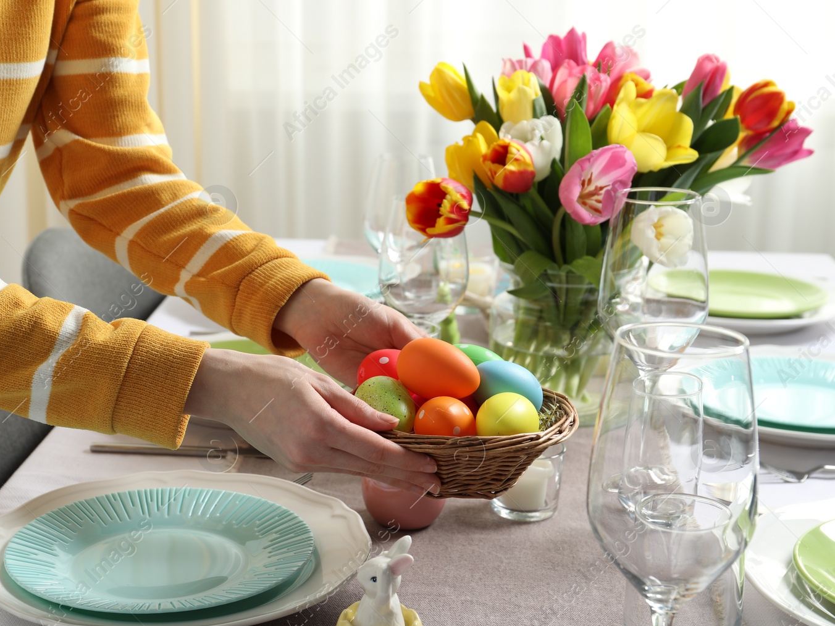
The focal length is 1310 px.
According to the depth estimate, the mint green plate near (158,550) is 932 millimeters from the camera.
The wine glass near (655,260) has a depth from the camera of 1046 millimeters.
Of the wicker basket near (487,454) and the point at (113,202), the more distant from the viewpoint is the point at (113,202).
